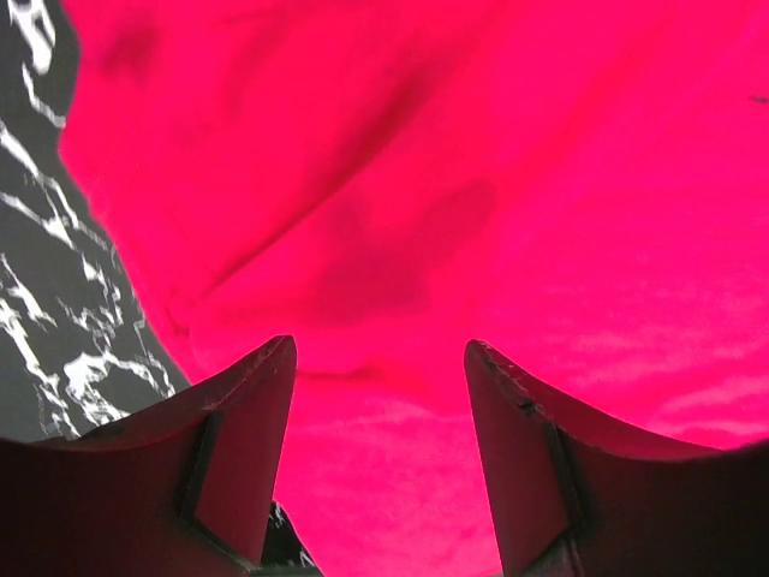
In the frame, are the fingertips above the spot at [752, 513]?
Yes
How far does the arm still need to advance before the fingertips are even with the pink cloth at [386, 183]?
Approximately 2.2 inches
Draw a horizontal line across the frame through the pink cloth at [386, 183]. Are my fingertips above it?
No
